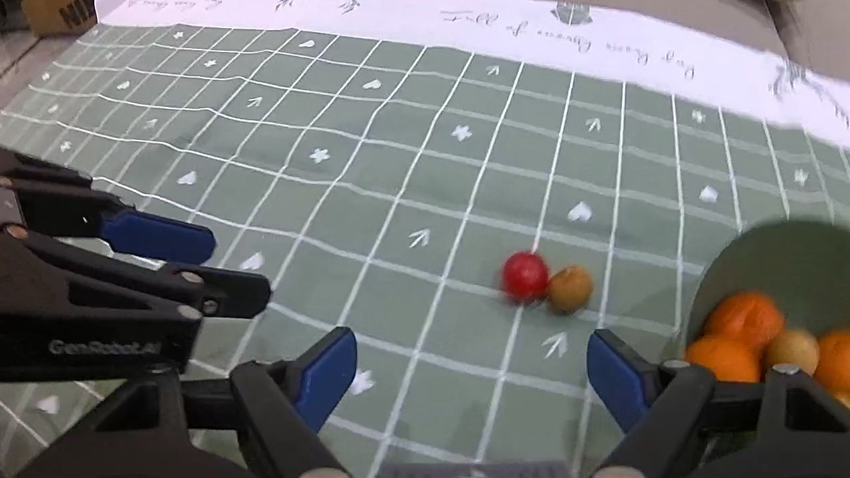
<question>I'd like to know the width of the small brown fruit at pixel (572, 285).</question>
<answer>around 2.8 centimeters</answer>
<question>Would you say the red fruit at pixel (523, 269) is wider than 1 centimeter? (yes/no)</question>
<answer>yes</answer>
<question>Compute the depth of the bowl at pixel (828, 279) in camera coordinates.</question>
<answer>around 23.6 centimeters</answer>
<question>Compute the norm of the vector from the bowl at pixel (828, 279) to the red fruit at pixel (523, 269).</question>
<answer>around 18.3 centimeters</answer>
